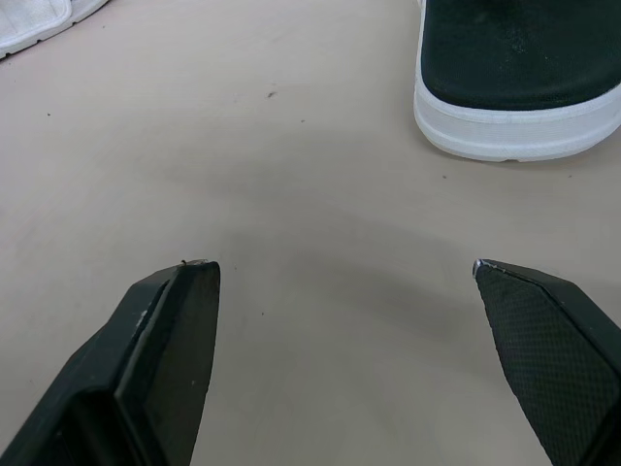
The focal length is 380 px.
Depth of the spot at pixel (383,223) from the viewer?
[1] 24.9 cm
[2] 14.1 cm
[3] 4.5 cm
[4] 8.0 cm
Answer: 2
What's the camera depth reading for the spot at pixel (135,325)?
[1] 6.2 cm
[2] 2.9 cm
[3] 13.6 cm
Answer: 1
Seen from the camera, which is farther off, the spot at pixel (87,17) or the spot at pixel (337,206)?
[1] the spot at pixel (337,206)
[2] the spot at pixel (87,17)
Answer: 2
